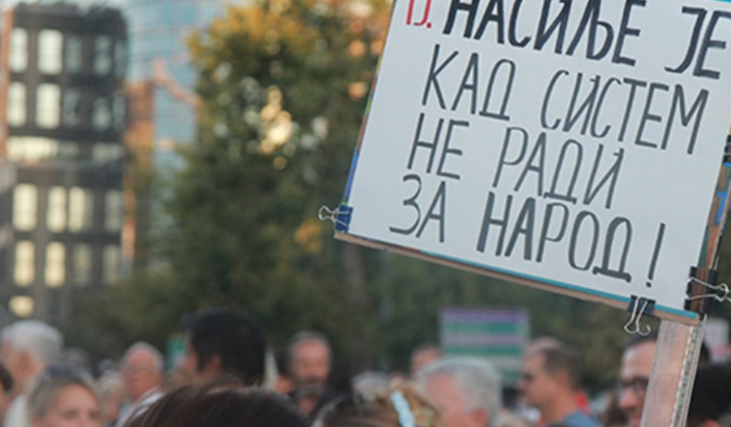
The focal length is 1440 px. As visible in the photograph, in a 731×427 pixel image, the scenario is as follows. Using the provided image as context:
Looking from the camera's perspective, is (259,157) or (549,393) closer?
(549,393)

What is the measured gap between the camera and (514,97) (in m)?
3.15

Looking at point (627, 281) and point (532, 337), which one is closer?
point (627, 281)

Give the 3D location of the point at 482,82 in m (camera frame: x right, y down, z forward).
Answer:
(0.26, -0.29, 3.19)

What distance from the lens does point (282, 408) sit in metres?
3.04

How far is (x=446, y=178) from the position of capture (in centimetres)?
317

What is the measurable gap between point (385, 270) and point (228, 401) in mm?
37772

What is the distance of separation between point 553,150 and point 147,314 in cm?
4405

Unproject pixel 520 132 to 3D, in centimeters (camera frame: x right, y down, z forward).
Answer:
(33, -18, 312)

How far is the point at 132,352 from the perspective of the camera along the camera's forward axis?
1100 centimetres

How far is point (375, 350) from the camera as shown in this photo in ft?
126

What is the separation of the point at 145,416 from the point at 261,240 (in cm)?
2847

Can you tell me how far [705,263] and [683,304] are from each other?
94 mm

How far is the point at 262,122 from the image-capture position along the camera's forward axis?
2859cm

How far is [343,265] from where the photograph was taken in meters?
36.9

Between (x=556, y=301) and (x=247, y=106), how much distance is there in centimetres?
1866

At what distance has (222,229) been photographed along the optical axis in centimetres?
3157

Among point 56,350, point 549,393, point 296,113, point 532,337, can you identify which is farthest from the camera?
point 532,337

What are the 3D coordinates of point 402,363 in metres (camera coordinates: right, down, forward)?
(1.13, 4.52, 43.49)

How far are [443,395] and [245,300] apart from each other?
27.7 metres

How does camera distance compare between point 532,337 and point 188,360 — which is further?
point 532,337

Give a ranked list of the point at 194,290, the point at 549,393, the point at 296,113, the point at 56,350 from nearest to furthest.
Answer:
1. the point at 549,393
2. the point at 56,350
3. the point at 296,113
4. the point at 194,290

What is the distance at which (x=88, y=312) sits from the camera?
63.5m
